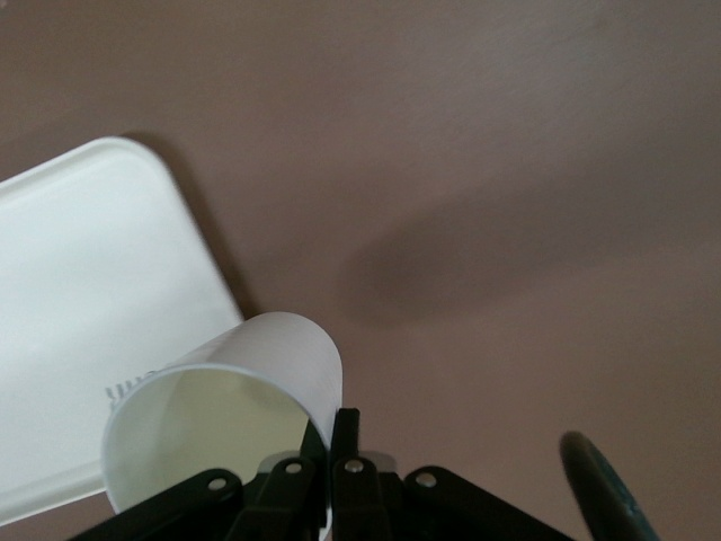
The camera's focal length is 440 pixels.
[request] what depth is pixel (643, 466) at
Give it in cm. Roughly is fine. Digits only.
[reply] 32
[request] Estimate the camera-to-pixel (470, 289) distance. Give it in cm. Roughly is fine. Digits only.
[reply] 28
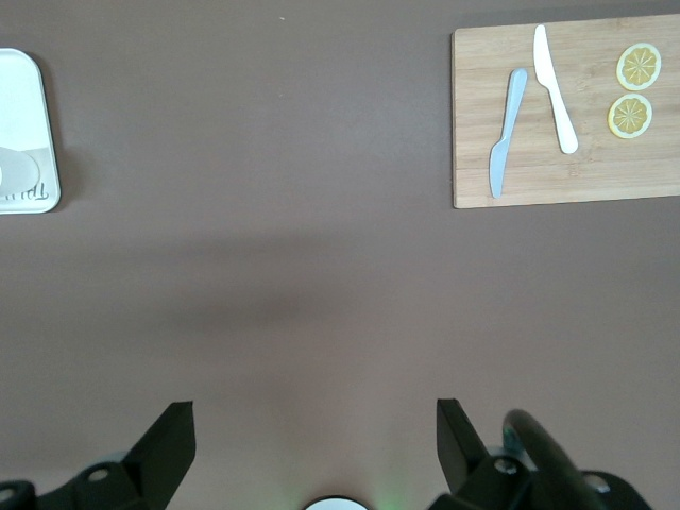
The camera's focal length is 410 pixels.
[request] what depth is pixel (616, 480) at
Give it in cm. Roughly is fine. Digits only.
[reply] 9
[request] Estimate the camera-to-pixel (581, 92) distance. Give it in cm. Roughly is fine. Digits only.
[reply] 56
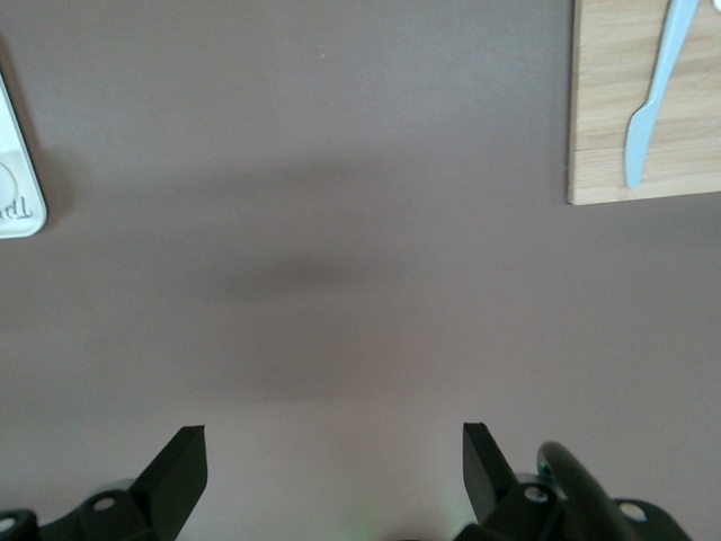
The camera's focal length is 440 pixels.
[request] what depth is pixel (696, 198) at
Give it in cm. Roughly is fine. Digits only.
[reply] 45
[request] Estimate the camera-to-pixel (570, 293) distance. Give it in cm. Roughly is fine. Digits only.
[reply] 49
